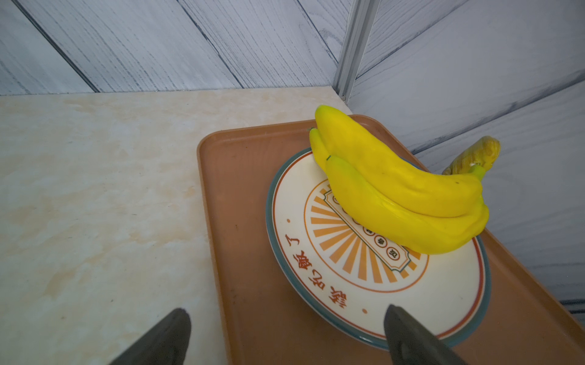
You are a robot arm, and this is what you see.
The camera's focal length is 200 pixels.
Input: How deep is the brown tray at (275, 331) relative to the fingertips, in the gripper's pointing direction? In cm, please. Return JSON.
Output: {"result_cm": 2.4}
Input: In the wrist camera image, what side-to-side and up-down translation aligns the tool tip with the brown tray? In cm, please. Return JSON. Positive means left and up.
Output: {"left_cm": 1.1, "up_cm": -5.9}
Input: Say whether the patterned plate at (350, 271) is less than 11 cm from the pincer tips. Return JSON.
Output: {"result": true}
